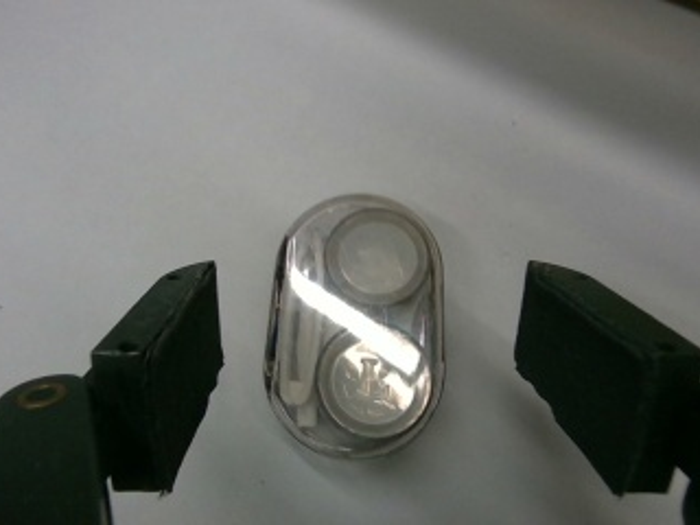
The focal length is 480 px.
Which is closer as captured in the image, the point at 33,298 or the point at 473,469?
the point at 473,469

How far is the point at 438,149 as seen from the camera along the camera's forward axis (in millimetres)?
145

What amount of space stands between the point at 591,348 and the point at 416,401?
1.70 inches

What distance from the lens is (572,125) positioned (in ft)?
0.480

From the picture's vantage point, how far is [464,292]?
0.128 meters

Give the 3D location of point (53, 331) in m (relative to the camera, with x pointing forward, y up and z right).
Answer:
(0.129, -0.019, -0.083)

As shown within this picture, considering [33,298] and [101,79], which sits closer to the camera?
[33,298]

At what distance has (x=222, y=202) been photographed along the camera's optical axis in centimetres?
14.2

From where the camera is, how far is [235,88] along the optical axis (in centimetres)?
15.9

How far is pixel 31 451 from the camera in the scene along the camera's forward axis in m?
0.051

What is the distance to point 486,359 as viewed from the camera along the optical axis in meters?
0.121

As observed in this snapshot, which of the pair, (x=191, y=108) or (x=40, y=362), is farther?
(x=191, y=108)

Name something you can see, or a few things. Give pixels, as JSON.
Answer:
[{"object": "small clear case", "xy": [353, 327]}]

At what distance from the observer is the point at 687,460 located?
6.6 centimetres

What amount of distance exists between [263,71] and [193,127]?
32mm

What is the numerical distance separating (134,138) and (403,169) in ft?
0.290

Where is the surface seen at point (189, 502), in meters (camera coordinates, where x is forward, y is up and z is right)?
(0.111, -0.057, -0.038)
